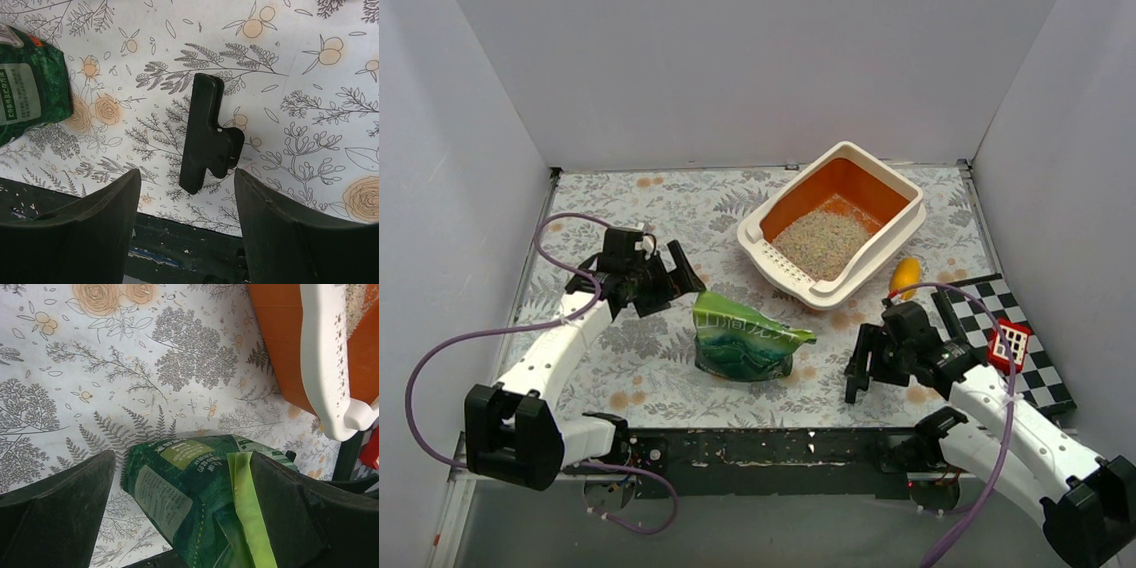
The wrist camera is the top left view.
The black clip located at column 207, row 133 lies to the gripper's right.
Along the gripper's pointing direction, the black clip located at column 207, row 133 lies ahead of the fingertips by 3.5cm.
